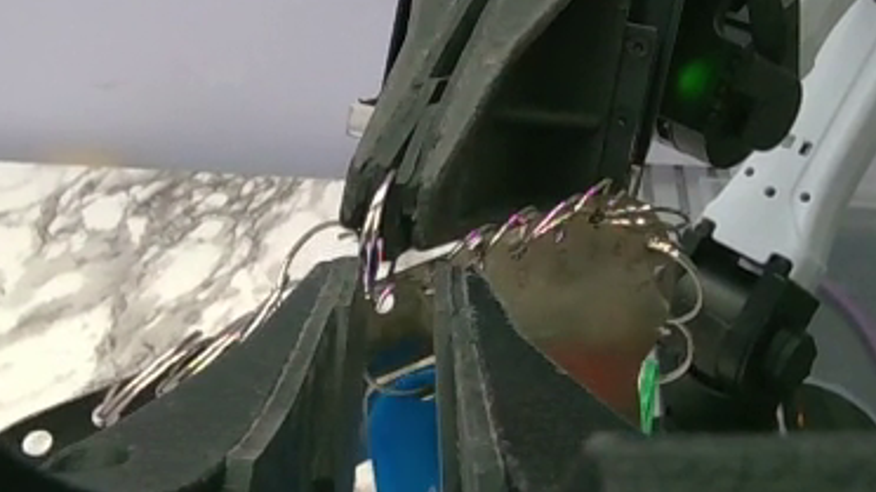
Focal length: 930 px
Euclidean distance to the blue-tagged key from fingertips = 0.9 inches
